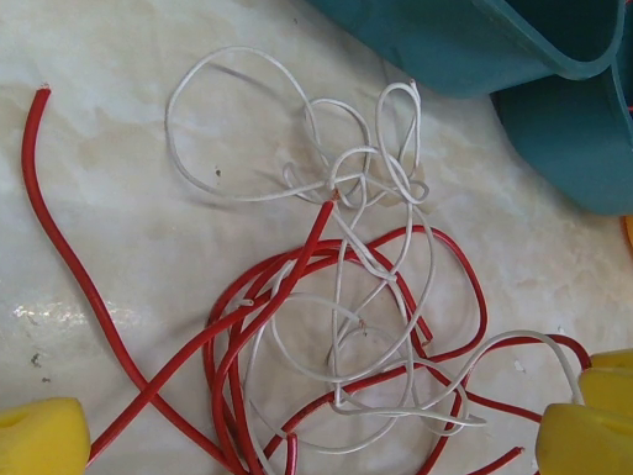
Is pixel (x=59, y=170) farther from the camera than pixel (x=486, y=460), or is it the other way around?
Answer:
pixel (x=486, y=460)
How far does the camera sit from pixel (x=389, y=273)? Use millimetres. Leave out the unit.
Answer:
207
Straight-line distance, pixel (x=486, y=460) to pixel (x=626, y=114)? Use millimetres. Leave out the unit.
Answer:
175
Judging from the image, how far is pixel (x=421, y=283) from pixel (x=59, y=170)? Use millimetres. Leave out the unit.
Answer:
154
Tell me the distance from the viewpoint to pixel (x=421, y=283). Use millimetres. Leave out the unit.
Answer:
223
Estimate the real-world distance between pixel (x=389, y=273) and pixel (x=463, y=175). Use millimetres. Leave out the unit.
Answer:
77
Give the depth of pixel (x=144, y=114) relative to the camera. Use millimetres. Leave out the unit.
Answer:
154
